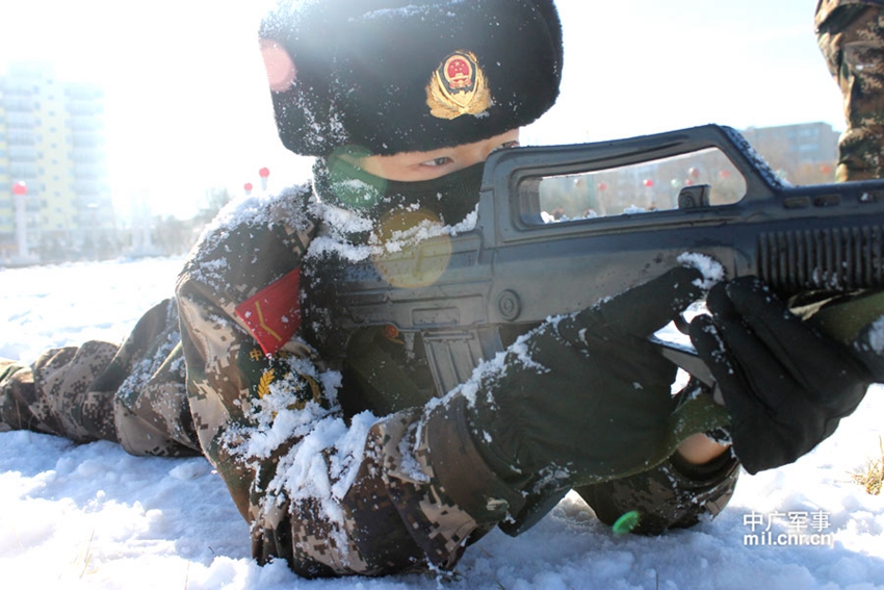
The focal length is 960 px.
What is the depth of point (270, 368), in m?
0.849
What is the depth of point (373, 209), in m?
0.888
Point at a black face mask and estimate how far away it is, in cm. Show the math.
Pixel: (396, 193)
Edges: (315, 184), (477, 197)
Size in the image = sqrt((477 - 315)^2 + (197 - 184)^2) = 163 px
Physical size ≈ 15.1 cm
Depth = focal length * physical size / size in the image = 960 * 15.1 / 163 = 88.9 cm
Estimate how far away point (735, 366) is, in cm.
67.1
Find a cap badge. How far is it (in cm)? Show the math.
Pixel: (458, 87)
Edges: (442, 118), (474, 55)
Size in the image = sqrt((474 - 442)^2 + (118 - 55)^2) = 71 px
Physical size ≈ 6.4 cm
Depth = focal length * physical size / size in the image = 960 * 6.4 / 71 = 86.5 cm
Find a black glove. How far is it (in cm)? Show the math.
Pixel: (577, 392)
Edges: (450, 486), (702, 292)
Size in the image = sqrt((702 - 450)^2 + (486 - 292)^2) = 318 px
Physical size ≈ 23.7 cm
Depth = focal length * physical size / size in the image = 960 * 23.7 / 318 = 71.5 cm
